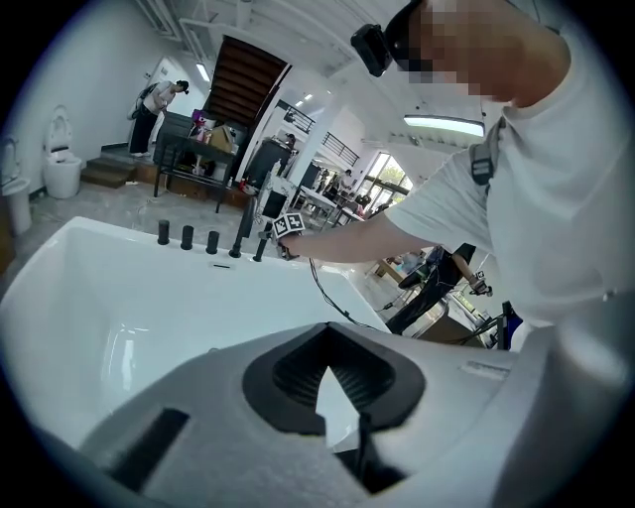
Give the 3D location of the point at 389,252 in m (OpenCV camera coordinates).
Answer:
(0.169, 0.002, 0.351)

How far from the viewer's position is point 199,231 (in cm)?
140.2

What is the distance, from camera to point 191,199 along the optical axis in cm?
181.1

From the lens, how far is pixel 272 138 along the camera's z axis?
2.262m

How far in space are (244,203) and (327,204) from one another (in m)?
1.593

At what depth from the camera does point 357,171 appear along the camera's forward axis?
5.057 m

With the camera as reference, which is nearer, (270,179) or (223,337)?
(223,337)

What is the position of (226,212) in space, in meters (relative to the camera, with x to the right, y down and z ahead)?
(-1.456, -0.603, 2.062)

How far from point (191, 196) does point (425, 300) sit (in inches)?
135.95

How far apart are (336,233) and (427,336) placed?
1.433 m

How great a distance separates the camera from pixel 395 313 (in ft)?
7.189

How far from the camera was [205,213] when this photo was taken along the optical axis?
1732 mm

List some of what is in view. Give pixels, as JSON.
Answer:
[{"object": "staircase", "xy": [244, 85]}, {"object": "loose toilet", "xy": [62, 168]}]

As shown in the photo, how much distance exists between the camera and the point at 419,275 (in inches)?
55.73

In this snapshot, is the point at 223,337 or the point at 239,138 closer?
the point at 223,337

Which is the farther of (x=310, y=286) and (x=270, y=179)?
(x=270, y=179)

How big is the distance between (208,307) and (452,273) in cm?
176.5

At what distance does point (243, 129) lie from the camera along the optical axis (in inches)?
96.40
